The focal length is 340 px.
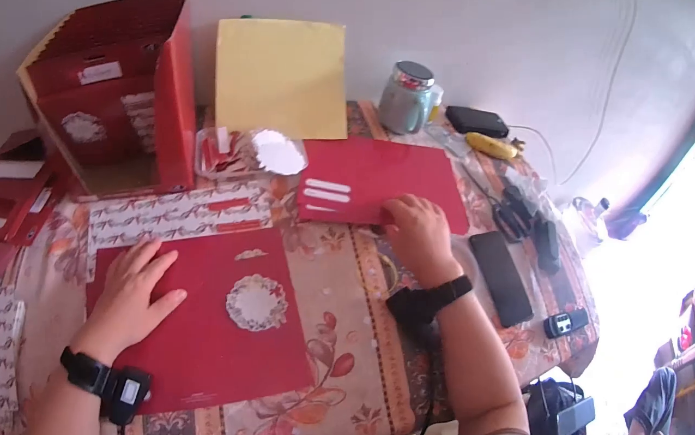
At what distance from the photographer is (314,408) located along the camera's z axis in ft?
1.07

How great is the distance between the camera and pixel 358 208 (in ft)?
1.59

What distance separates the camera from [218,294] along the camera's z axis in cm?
37.3

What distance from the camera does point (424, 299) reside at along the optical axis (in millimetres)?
406

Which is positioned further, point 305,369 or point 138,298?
point 305,369

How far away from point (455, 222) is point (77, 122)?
56.8cm

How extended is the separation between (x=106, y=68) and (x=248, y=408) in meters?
0.42

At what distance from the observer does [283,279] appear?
0.41 m

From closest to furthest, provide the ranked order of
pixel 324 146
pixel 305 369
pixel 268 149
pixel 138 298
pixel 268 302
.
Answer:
pixel 138 298
pixel 305 369
pixel 268 302
pixel 268 149
pixel 324 146

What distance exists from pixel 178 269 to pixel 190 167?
0.15 m

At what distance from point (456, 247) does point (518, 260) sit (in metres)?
0.13

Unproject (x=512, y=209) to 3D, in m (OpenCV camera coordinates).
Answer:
(0.304, -0.016, 0.562)

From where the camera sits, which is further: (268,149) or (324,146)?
(324,146)

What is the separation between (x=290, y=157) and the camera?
0.48 m

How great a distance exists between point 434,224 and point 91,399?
44.0 centimetres

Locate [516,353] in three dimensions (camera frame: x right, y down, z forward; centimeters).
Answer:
(25.5, 18.9, 41.6)

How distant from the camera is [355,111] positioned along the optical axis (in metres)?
0.65

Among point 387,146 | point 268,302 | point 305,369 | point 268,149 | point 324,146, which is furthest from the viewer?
point 387,146

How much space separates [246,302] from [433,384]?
0.827 feet

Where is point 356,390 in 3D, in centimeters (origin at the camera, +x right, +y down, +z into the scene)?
(1.7, 19.6, 35.0)

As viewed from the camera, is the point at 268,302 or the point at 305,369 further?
the point at 268,302

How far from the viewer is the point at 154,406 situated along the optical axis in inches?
10.98

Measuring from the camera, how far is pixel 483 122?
2.351 ft
